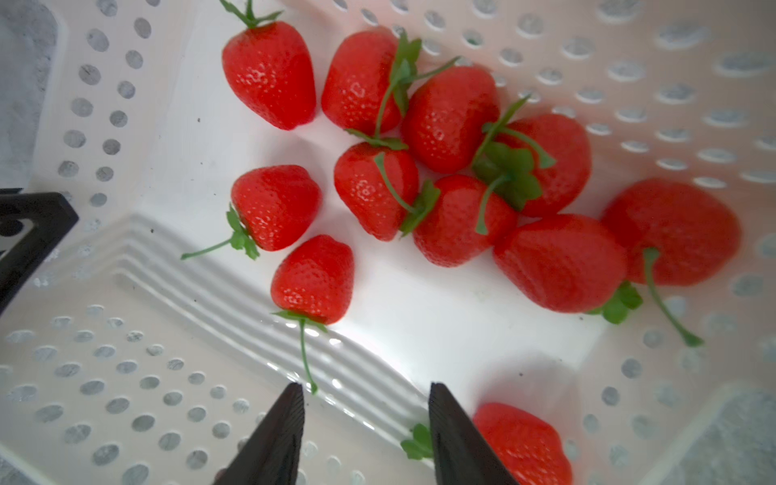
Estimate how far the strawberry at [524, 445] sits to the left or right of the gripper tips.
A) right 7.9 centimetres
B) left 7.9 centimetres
A) right 7.9 centimetres
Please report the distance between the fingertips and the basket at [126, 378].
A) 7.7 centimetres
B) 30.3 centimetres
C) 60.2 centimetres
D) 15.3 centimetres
D) 15.3 centimetres
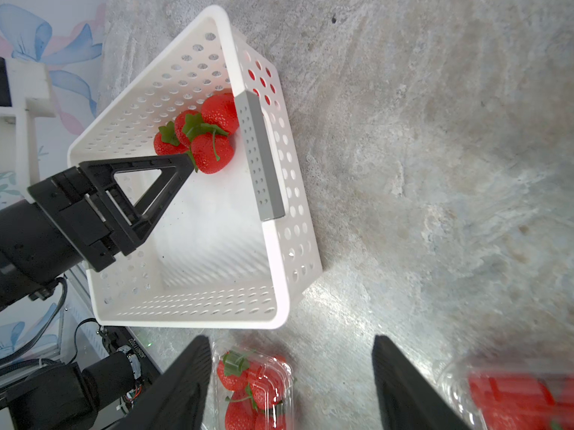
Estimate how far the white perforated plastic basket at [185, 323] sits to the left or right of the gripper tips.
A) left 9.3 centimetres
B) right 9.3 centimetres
A) left 9.3 centimetres
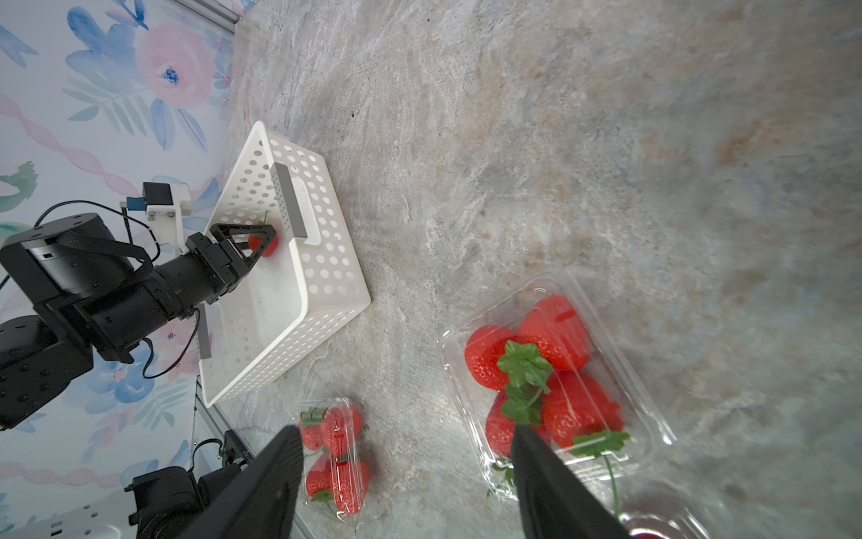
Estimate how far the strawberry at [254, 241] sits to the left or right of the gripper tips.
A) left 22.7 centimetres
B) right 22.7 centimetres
A) left 22.7 centimetres
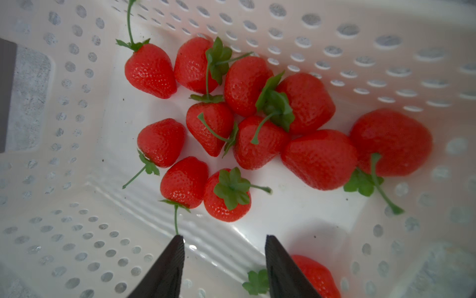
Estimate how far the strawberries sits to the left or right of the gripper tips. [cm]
Left 1.1 centimetres
